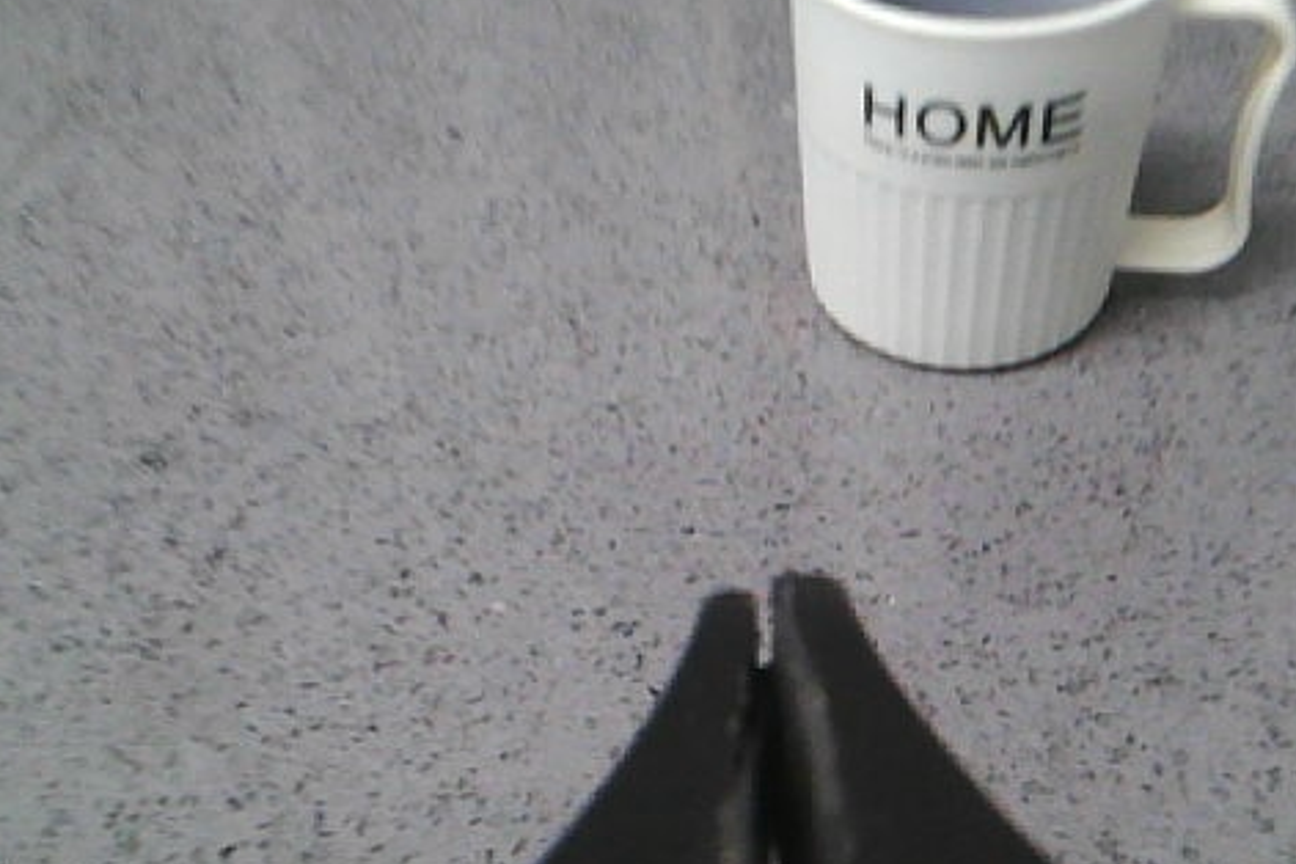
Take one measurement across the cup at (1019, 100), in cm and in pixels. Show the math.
True size ≈ 10.1 cm
Opposite edges: (800, 116), (1283, 82)
Size in the image = √((1283 − 800)² + (116 − 82)²) = 484 px
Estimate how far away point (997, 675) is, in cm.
25.1
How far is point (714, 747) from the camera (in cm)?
8.7
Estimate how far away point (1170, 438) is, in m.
0.293
